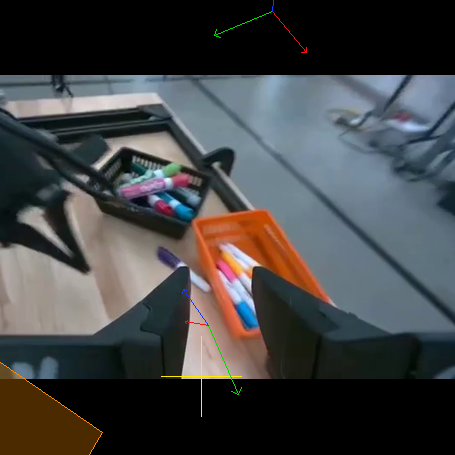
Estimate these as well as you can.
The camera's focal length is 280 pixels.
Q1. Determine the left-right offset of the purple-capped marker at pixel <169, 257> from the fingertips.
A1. Approximately 4.4 centimetres left.

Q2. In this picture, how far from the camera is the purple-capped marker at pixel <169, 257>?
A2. Somewhere near 36.0 centimetres.

